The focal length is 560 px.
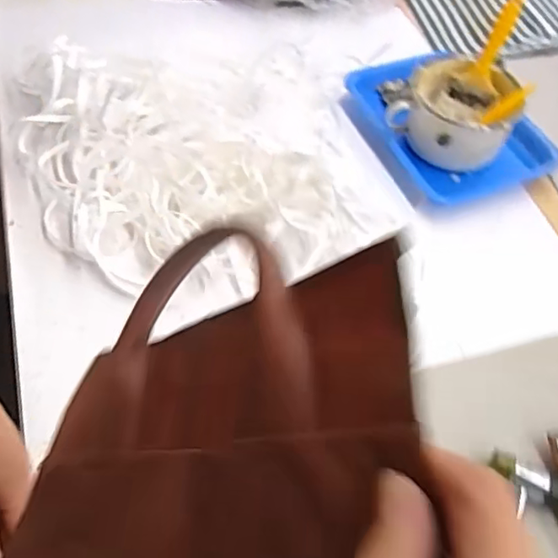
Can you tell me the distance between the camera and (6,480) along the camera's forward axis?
0.301 m

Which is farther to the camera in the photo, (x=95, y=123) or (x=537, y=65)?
(x=537, y=65)

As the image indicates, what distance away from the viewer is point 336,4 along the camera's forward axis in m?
0.980

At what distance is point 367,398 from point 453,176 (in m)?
0.663

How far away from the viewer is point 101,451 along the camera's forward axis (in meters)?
0.263

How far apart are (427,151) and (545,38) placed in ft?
1.375

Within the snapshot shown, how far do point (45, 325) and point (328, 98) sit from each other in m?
0.516

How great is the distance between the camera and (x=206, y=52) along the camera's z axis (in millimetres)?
901

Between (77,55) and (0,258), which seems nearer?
(77,55)

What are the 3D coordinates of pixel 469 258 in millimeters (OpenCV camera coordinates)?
(244, -27, 708)

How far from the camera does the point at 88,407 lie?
30.3 centimetres

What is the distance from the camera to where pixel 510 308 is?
0.663 metres

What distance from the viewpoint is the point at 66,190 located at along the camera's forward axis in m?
0.695

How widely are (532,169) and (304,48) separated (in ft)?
1.311

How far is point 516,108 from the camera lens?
717 millimetres

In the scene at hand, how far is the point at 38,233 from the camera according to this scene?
67.0cm

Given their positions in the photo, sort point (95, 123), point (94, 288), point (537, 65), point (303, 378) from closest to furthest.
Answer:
point (303, 378)
point (94, 288)
point (95, 123)
point (537, 65)

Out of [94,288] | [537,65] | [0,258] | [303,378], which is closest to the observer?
[303,378]

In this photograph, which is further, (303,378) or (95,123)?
(95,123)

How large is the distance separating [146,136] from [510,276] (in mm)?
493

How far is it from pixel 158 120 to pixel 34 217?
0.663ft

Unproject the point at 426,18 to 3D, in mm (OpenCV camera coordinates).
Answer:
(274, -484, 1024)

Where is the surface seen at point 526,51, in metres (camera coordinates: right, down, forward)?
(0.428, -0.394, 0.947)
